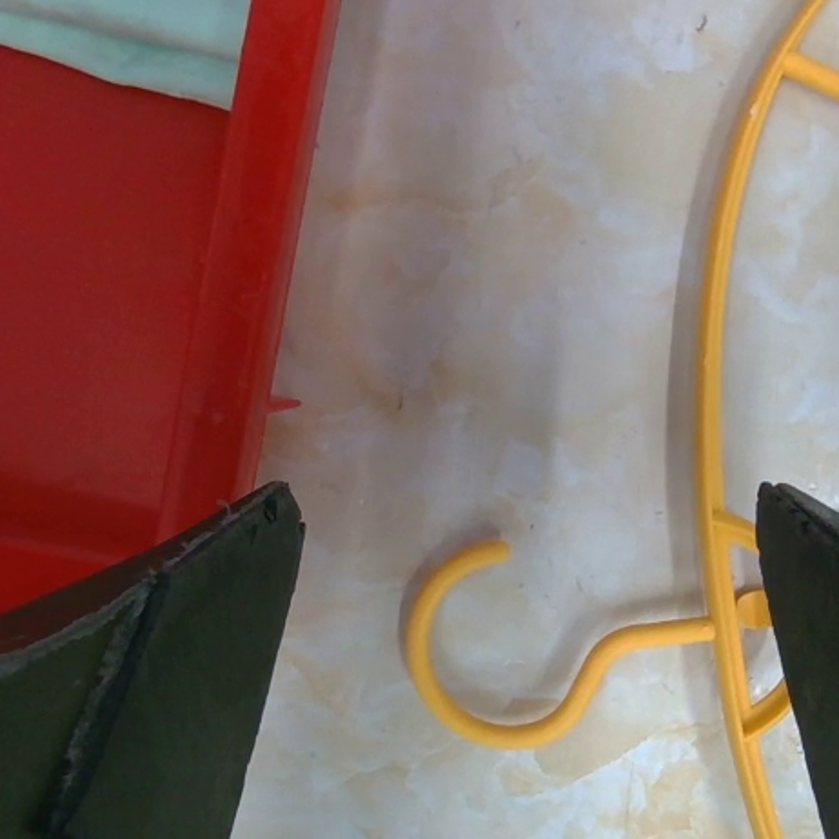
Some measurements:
### Q: how far are the fingertips from the red tray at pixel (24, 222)?
My estimate: 17.4 cm.

